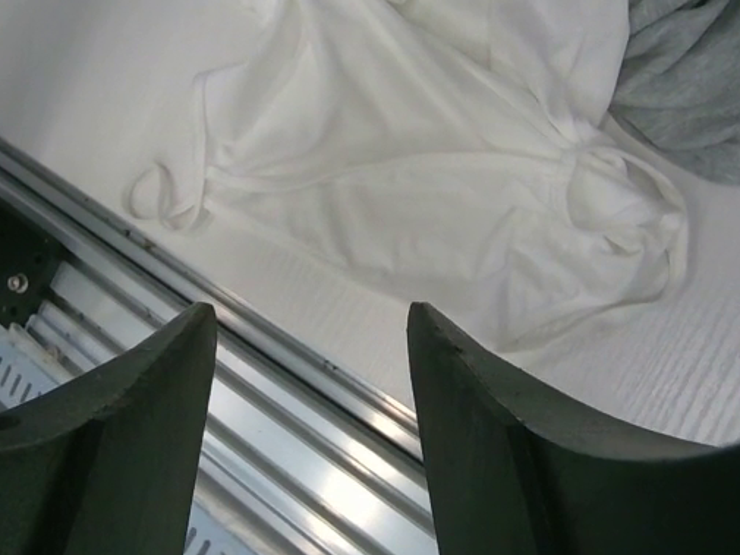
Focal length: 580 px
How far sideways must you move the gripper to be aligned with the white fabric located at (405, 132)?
Should be 1.9 in to the right.

